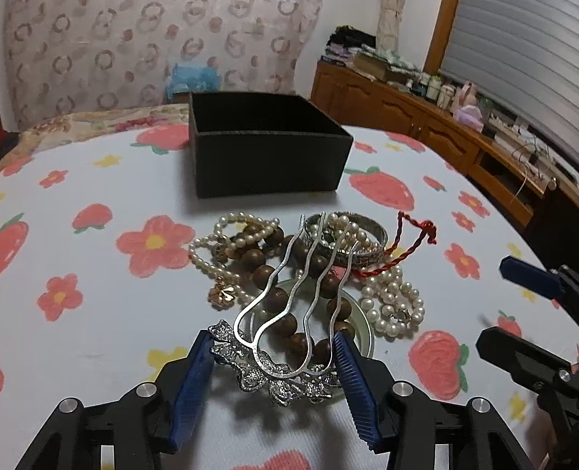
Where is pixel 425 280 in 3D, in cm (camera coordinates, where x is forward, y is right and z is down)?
(19.6, 10.6, 3.3)

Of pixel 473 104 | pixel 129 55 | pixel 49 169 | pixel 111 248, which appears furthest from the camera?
pixel 129 55

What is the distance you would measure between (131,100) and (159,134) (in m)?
1.848

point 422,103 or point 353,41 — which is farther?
point 353,41

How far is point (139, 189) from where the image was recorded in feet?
0.696

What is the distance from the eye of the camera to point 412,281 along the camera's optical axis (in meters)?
0.192

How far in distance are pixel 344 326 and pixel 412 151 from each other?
372 mm

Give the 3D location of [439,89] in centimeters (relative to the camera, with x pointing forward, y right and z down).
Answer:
(143.6, 96.9, -96.2)

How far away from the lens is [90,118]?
967 mm

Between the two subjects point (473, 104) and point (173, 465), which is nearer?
point (173, 465)

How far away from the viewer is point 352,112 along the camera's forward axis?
1.801 meters

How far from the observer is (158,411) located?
0.062 m

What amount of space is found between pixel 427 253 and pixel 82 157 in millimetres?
366

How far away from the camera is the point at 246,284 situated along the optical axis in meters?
0.159

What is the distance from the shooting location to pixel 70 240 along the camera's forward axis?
0.518ft

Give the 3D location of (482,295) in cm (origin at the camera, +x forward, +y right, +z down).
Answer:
(19.9, 17.1, 4.7)

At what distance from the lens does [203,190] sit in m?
0.209

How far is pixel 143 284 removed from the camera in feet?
0.483

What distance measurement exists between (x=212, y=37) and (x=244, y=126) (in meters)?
1.889

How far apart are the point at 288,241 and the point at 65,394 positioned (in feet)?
0.523

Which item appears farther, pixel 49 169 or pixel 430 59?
pixel 430 59

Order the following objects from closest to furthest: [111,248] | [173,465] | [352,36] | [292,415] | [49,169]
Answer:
[173,465], [292,415], [111,248], [49,169], [352,36]

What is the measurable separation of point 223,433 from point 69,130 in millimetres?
1304
